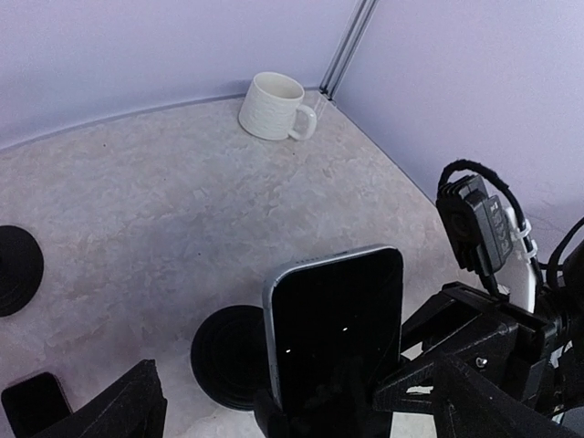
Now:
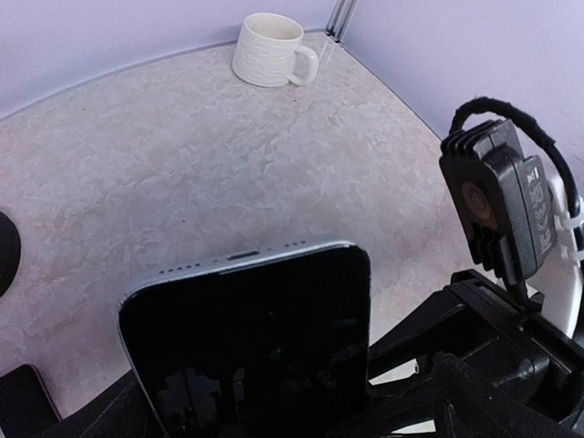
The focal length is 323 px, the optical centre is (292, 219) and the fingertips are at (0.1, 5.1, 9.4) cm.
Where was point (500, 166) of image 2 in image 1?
[474, 202]
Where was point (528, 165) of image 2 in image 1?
[491, 201]
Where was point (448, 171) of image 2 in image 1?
[441, 208]
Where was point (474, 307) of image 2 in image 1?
[462, 300]
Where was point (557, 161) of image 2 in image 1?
[510, 197]
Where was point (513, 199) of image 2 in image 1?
[483, 221]
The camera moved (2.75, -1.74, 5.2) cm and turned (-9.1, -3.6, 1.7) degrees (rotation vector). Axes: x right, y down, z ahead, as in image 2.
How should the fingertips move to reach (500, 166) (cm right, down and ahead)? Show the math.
In image 1: (474, 202)
Lens distortion: too large to triangulate
Depth by eye ≈ 7.9 cm
Right of the camera ≈ 6.0 cm
Down from the camera ≈ -1.5 cm
Offset = (right, down, depth) − fingertips = (6.0, -1.5, 7.9) − (0.1, 5.1, 9.4) = (5.9, -6.6, -1.5) cm
Between the fingers? no
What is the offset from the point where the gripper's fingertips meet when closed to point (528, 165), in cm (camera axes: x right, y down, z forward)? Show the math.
In image 1: (491, 201)
Lens distortion: too large to triangulate
Depth by eye ≈ 7.9 cm
Right of the camera ≈ 7.2 cm
Down from the camera ≈ -1.6 cm
Offset = (right, down, depth) − fingertips = (7.2, -1.6, 7.9) − (0.1, 5.1, 9.4) = (7.1, -6.7, -1.5) cm
Between the fingers? no
